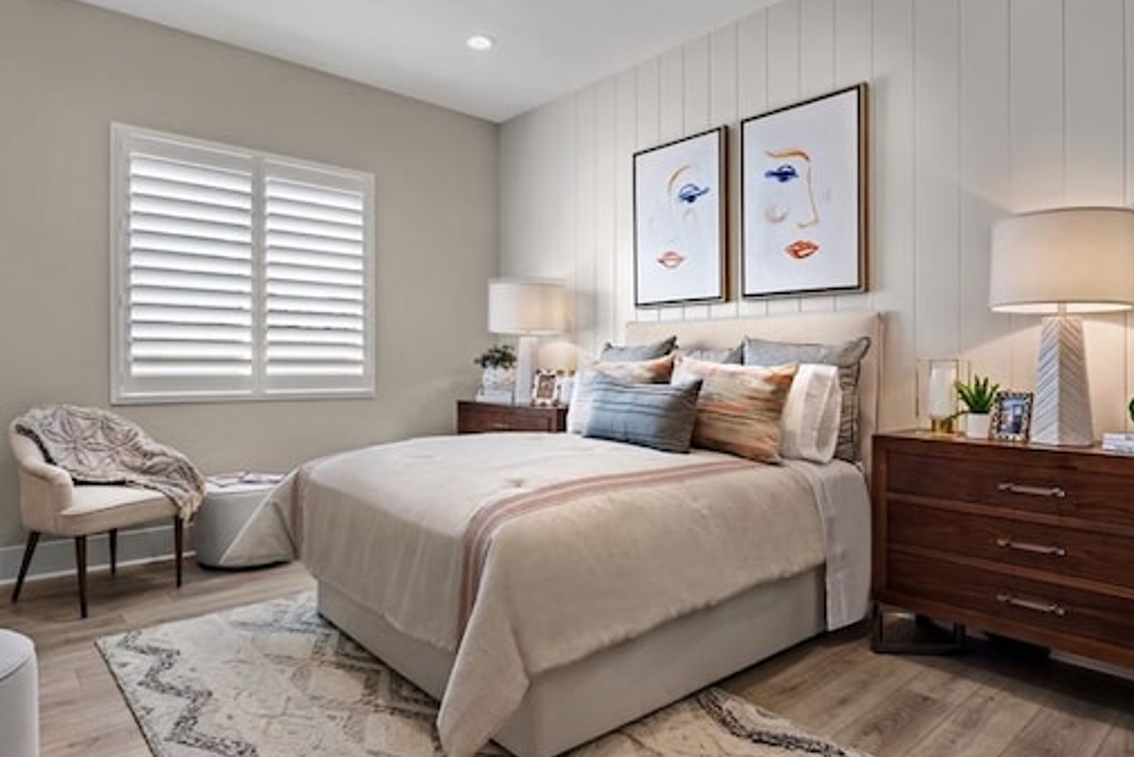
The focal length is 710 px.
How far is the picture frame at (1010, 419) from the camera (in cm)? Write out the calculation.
Edges: (1013, 390), (1013, 441)
Real size ~ 18.1 cm
Apparent size = 441 - 390 = 51 px
Depth = focal length * real size / apparent size = 710 * 18.1 / 51 = 252.0 cm
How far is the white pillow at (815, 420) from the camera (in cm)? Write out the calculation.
Edges: (816, 364), (807, 461)
Real size ~ 39.1 cm
Apparent size = sqrt((816 - 807)**2 + (461 - 364)**2) = 97 px
Depth = focal length * real size / apparent size = 710 * 39.1 / 97 = 286.2 cm
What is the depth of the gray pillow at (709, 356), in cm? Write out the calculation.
Edges: (676, 352), (743, 352)
Real size ~ 32.1 cm
Apparent size = 743 - 676 = 67 px
Depth = focal length * real size / apparent size = 710 * 32.1 / 67 = 340.2 cm
